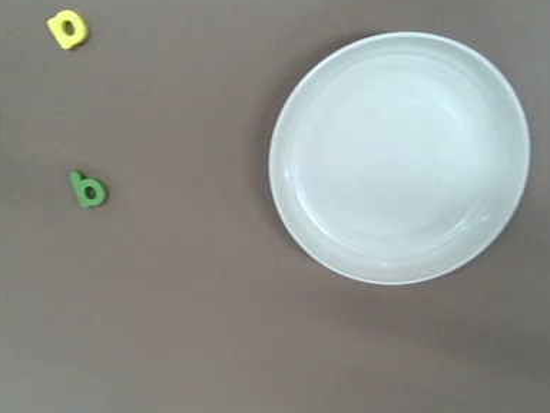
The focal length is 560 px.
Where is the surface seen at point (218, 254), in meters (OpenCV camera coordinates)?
(-0.050, 0.043, 0.490)

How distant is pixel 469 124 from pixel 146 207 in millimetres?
274

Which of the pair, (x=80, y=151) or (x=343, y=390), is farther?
(x=343, y=390)

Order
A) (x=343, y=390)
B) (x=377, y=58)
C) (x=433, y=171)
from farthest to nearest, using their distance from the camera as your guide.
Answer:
(x=343, y=390), (x=433, y=171), (x=377, y=58)

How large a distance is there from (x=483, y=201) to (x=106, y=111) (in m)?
0.315

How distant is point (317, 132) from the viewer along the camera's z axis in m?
0.448

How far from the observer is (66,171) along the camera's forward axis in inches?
18.82

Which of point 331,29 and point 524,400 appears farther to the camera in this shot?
point 524,400

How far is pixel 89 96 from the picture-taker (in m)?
0.457

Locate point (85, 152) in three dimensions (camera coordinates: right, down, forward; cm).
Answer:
(-16.0, -4.5, 47.1)

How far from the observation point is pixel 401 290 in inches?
19.20

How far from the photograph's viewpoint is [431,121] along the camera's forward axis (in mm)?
440

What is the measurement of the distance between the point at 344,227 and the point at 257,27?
173 millimetres

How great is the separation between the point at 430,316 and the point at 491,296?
0.184 feet

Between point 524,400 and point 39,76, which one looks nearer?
point 39,76

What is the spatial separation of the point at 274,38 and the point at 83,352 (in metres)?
0.342

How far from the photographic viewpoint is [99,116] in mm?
462

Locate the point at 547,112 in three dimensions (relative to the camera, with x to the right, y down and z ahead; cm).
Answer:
(21.2, -7.2, 43.5)

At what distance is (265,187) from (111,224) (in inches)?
5.59

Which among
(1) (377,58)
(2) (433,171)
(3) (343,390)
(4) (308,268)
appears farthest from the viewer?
(3) (343,390)

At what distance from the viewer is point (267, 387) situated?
0.528 m

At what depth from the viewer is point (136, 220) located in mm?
486

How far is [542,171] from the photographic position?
448mm
